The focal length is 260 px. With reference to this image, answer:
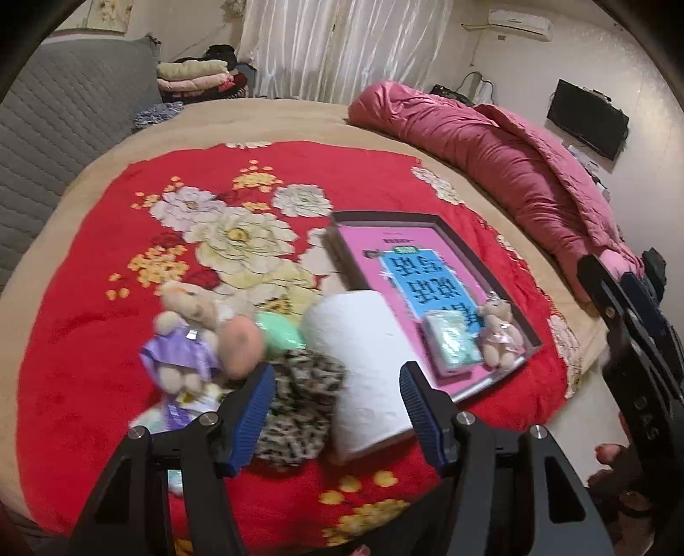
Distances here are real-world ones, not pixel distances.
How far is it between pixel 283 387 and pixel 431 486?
0.574 ft

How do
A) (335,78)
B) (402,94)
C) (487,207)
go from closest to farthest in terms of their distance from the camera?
(487,207), (402,94), (335,78)

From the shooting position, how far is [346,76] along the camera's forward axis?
2013 mm

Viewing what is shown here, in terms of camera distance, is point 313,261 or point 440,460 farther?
point 313,261

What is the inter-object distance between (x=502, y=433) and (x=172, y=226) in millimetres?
456

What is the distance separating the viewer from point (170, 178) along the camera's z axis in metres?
0.431

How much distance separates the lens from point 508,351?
0.900ft

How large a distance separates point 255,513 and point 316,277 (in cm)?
26.6

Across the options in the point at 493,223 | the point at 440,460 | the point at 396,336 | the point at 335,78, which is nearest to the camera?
the point at 440,460

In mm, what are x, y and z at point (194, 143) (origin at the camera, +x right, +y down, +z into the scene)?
(-432, -463, 594)

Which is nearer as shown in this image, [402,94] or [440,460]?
[440,460]

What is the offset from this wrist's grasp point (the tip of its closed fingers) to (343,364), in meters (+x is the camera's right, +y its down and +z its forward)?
(0.003, 0.009, 0.041)

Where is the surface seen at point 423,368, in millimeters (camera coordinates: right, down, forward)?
(91, 75, 265)

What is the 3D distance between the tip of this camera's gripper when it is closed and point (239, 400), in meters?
0.057

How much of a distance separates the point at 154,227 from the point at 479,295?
531 millimetres

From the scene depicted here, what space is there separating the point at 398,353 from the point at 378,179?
19.91 inches

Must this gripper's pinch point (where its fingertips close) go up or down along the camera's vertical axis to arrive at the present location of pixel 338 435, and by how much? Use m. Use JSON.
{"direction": "down", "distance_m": 0.062}

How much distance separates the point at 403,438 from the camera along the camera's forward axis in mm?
199

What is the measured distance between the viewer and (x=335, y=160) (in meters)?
0.593

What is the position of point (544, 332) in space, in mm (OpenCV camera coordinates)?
(347, 58, 343)

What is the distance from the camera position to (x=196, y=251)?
1.053ft

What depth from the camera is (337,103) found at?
7.393 feet

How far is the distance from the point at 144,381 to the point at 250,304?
0.475ft

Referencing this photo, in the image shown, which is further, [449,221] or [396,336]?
[449,221]

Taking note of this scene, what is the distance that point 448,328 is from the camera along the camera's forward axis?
272 mm

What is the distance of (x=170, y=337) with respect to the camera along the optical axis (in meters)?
0.168

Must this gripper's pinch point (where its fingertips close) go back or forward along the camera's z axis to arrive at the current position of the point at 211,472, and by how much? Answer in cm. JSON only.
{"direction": "back", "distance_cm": 7.8}
